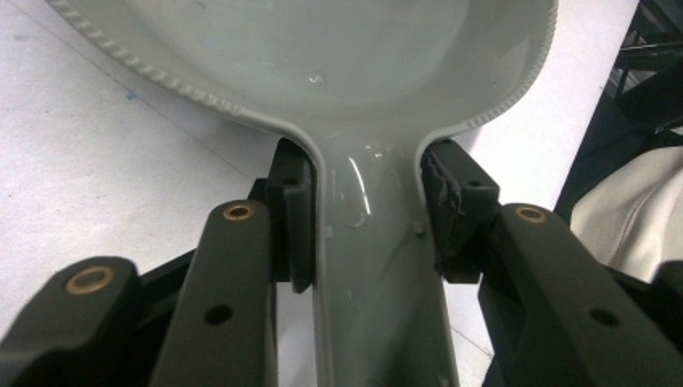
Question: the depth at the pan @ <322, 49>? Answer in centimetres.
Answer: 12.0

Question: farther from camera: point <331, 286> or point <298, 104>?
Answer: point <298, 104>

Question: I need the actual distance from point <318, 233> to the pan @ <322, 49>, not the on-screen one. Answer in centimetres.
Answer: 6.9

